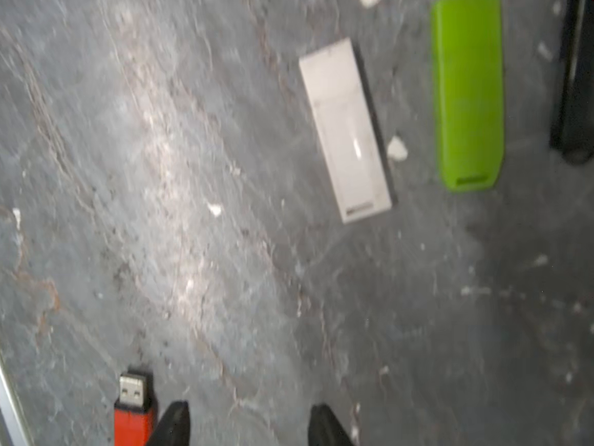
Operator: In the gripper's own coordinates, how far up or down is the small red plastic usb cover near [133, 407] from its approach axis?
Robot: down by 5.6 centimeters
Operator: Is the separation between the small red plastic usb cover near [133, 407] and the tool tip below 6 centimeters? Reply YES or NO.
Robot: NO
